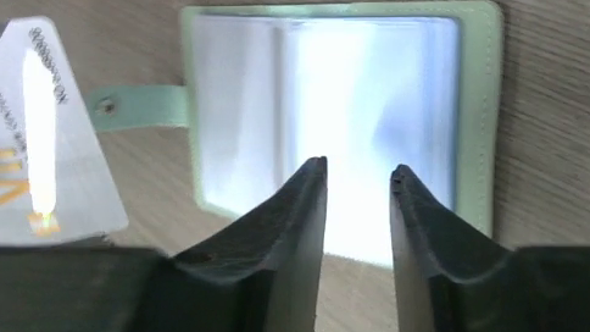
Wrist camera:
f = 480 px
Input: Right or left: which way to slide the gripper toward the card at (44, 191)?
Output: left
